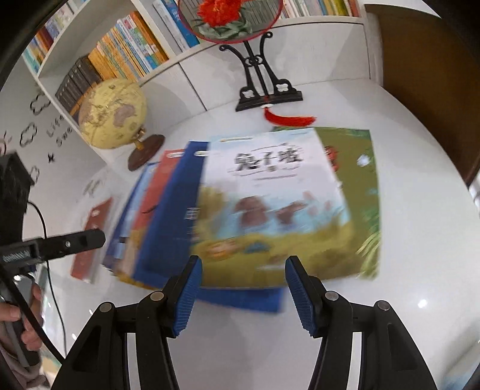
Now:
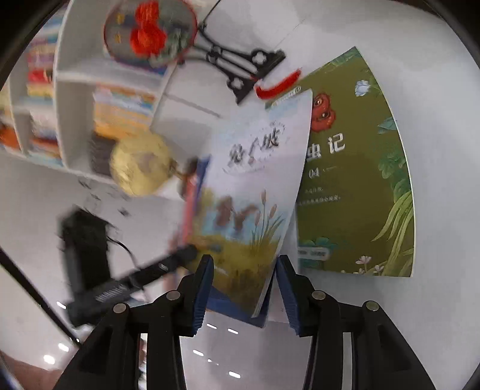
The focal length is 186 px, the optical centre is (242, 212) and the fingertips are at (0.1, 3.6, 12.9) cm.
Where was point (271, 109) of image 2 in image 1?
[277, 134]
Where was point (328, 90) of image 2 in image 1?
[337, 147]
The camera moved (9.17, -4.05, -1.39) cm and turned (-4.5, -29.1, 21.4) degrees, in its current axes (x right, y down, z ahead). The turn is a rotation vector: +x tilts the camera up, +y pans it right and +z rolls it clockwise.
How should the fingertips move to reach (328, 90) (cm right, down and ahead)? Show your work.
Same point in image 1: (337, 147)
Lens distortion: large, but it mostly cancels out here
Corrected for the turn = (337, 147) rotated by (4.5, 29.1, -21.4) degrees = (462, 17)
Parallax in x = 462 - 328 = 134 px
Pixels from centre = 462 - 242 = 220 px
Depth = (focal length × move right - pixels from centre × move ahead) / parallax = (186 × 9.17 - 220 × (-1.39)) / 134 = (1705.62 - (-305.8)) / 134 = 2011.42 / 134 = 15.0 cm
Right of the camera ≈ 9.1 cm
Down from the camera ≈ -13.0 cm
From the fingertips = (right, down, depth) - fingertips = (9.1, -13.0, 15.0) - (0.1, 3.6, 12.9) = (9.0, -16.6, 2.1) cm
Would the fingertips close on that exact spot? no
